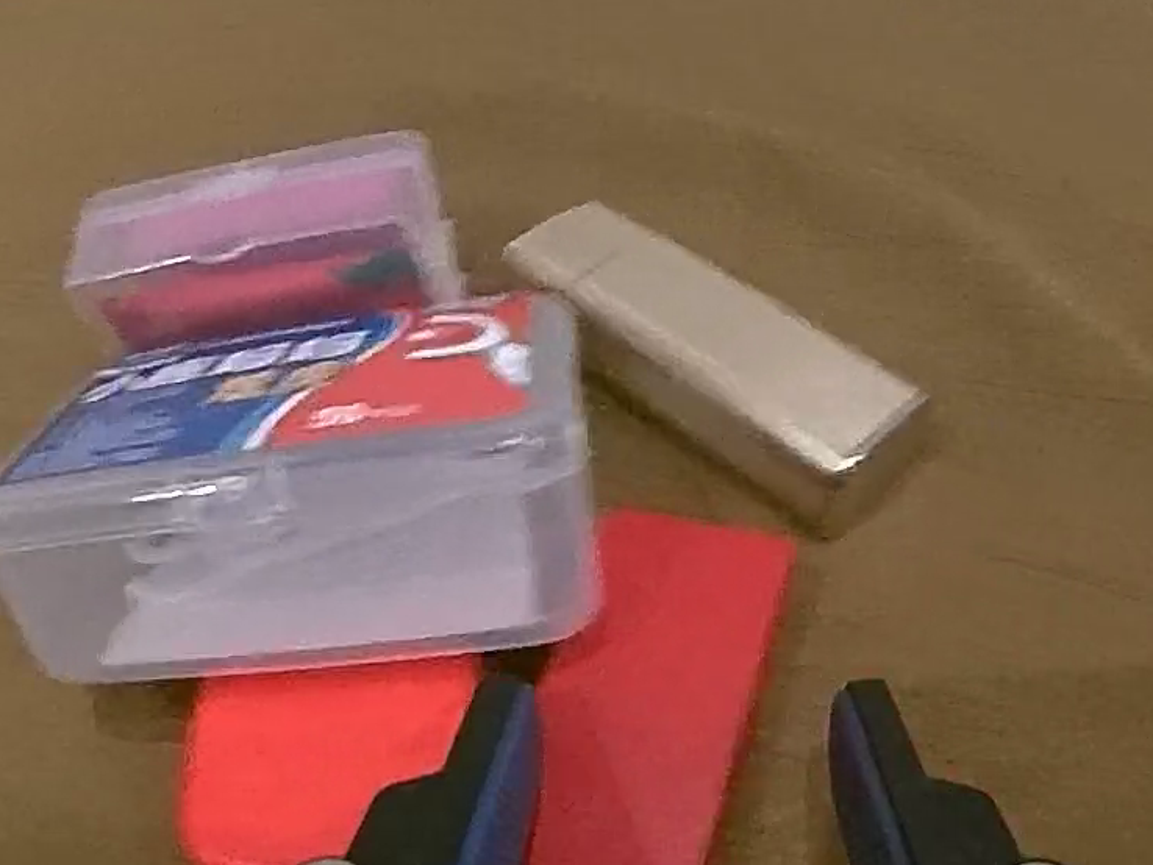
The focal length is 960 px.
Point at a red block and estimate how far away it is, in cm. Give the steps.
Location: (649, 694)
Edge pixels: (543, 676), (746, 736)
Size in pixels = √((746 − 543)² + (736 − 676)²) = 212 px
Physical size ≈ 3.1 cm
Distance = focal length × physical size / size in pixels = 960 × 3.1 / 212 = 14.0 cm
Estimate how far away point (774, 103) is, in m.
0.277
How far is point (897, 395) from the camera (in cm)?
16.9
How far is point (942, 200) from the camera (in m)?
0.244
